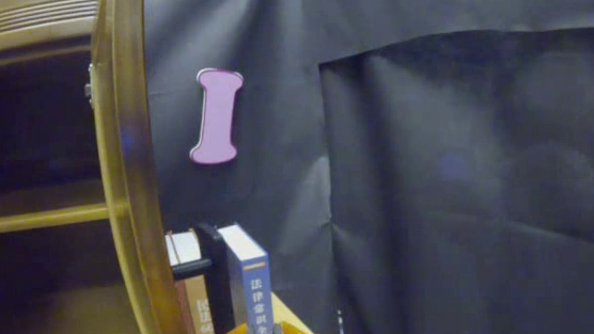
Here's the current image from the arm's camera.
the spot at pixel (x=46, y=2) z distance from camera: 19.5 cm.
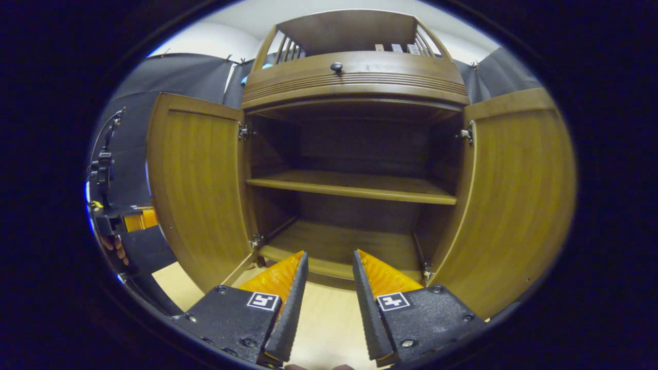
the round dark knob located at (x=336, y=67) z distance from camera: 23.9 cm.
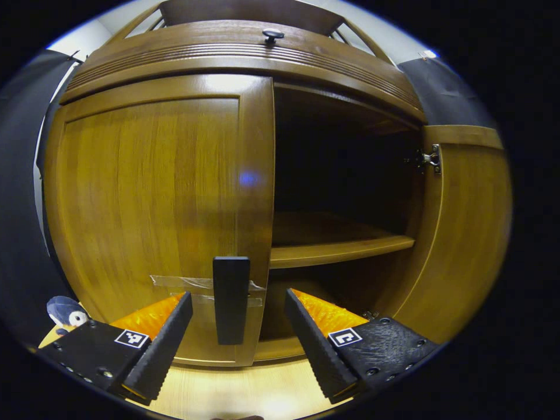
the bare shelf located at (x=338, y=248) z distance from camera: 22.4 cm.
